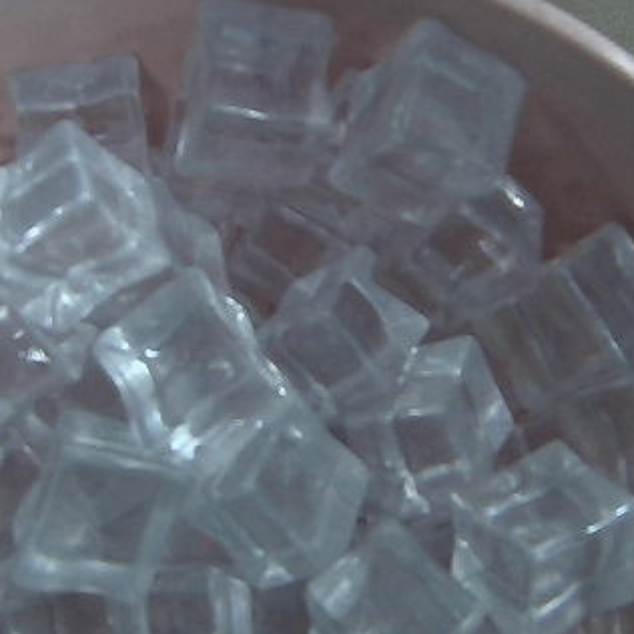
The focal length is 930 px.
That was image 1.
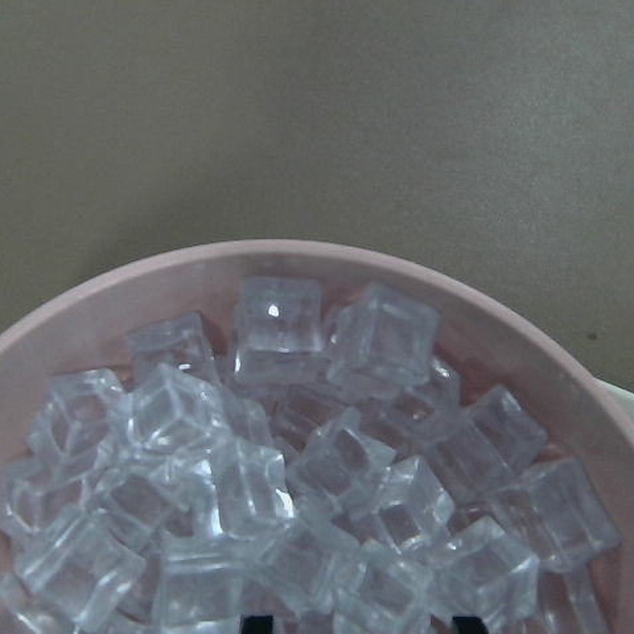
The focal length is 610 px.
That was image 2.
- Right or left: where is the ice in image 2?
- right
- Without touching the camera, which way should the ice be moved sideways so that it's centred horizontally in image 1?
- left
